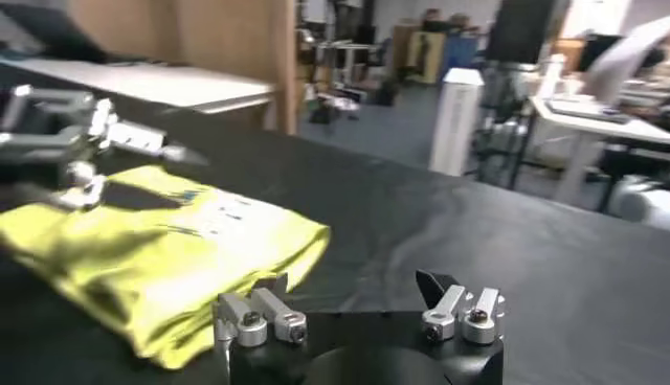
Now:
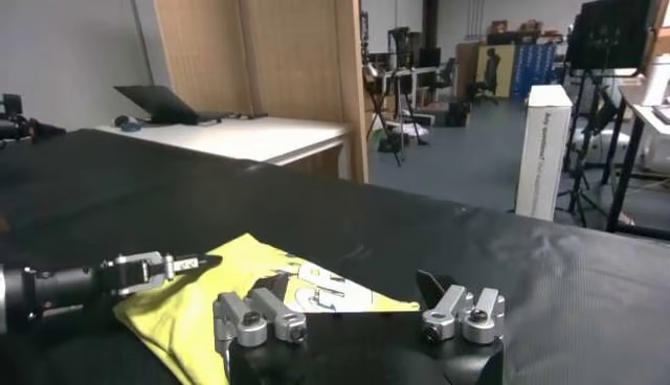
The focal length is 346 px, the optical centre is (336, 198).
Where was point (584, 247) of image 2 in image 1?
[472, 195]
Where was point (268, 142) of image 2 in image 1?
[189, 90]
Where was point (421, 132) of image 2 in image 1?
[352, 107]
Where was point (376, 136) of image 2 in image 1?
[308, 106]
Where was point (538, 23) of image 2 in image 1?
[466, 17]
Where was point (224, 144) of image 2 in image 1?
[137, 87]
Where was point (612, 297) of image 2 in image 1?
[486, 231]
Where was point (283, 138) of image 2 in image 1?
[205, 88]
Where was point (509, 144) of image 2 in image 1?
[430, 127]
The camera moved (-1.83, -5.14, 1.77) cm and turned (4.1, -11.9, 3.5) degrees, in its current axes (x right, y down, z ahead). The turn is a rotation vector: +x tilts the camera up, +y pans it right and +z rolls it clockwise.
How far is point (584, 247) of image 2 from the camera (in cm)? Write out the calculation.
Same point in image 1: (472, 195)
Lens distortion: small
With the camera's turn undone = (472, 195) rotated by (-4.1, 11.9, -3.5) degrees = (564, 209)
Parallax in y = 209 − 247 = -38 px
Pixels from centre = 209 − 198 = 11 px
Depth = (focal length × move down − pixels from centre × move ahead) ÷ parallax = (346 × (-5.14) − 11 × 1.77) ÷ (-38) = (-1778.44 − 19.47) ÷ (-38) = -1797.91 ÷ (-38) = 47.3 cm
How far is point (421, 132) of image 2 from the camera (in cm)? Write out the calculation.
Same point in image 1: (352, 107)
Lens distortion: small
With the camera's turn undone = (352, 107) rotated by (-4.1, 11.9, -3.5) degrees = (420, 128)
Parallax in y = 128 − 132 = -4 px, too small to triangulate
Depth by eye ≈ 464.2 cm
